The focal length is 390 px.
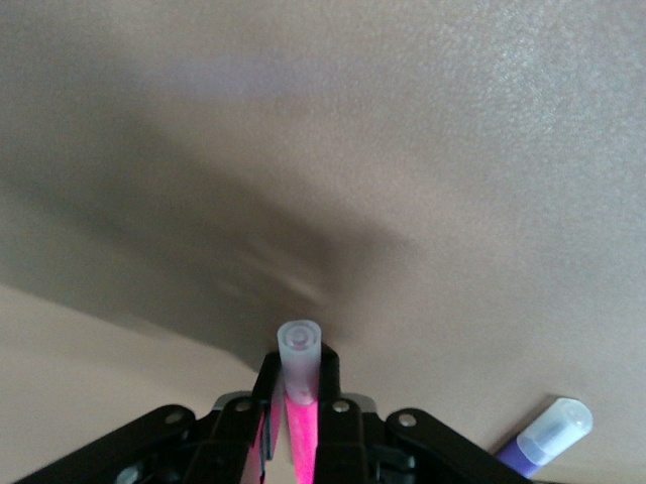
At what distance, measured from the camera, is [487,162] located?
3.70 inches

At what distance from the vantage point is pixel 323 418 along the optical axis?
11.4 cm

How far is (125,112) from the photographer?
0.09 metres

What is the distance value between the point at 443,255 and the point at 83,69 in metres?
0.10

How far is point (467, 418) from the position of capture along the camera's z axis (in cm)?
16.6

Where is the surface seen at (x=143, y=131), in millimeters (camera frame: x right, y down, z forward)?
(-44, -28, 93)

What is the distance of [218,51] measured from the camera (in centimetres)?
8.1

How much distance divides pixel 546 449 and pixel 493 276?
9.6cm

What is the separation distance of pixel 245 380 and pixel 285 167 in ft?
0.31

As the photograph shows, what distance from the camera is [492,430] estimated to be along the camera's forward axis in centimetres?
17.1

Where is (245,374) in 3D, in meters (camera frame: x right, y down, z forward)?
(-0.031, 0.050, 0.153)

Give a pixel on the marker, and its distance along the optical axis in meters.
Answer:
[303, 429], 0.156 meters

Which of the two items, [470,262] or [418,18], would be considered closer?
[418,18]

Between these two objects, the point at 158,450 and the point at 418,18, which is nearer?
the point at 418,18

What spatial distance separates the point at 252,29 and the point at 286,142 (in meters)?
0.03

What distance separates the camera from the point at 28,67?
0.09 meters

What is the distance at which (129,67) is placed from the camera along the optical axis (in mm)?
84

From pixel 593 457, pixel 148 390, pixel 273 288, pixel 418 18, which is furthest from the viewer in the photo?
pixel 593 457
